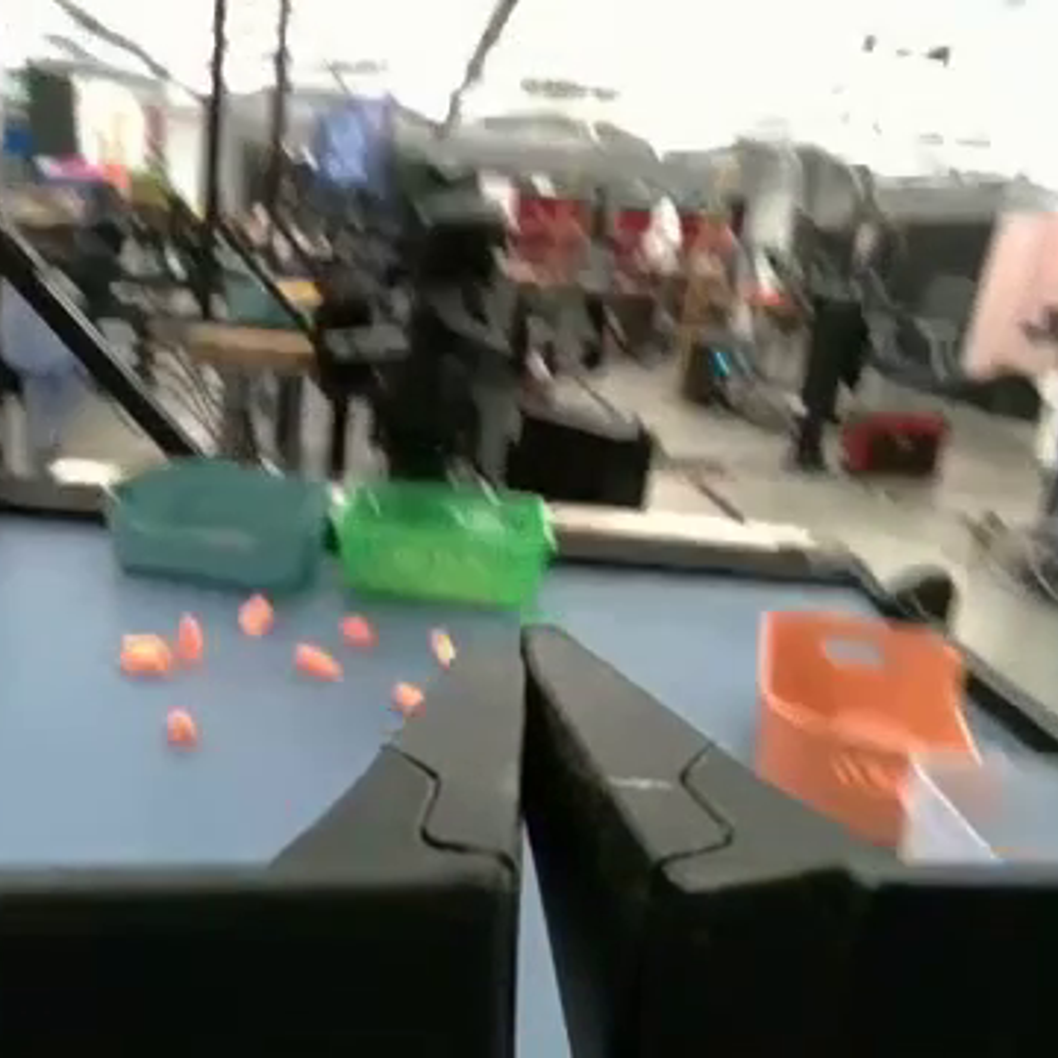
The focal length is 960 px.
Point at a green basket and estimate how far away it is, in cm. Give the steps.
Position in the image: (448, 545)
Edges: (340, 533), (551, 554)
Size in pixels = √((551 - 340)² + (554 - 533)²) = 212 px
Actual size ≈ 14.4 cm
Distance = focal length × actual size / size in pixels = 960 × 14.4 / 212 = 65.2 cm
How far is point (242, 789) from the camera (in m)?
0.43
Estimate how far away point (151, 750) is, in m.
0.45
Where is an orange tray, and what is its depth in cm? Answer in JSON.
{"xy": [859, 674], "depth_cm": 54.8}
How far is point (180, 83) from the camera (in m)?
3.89
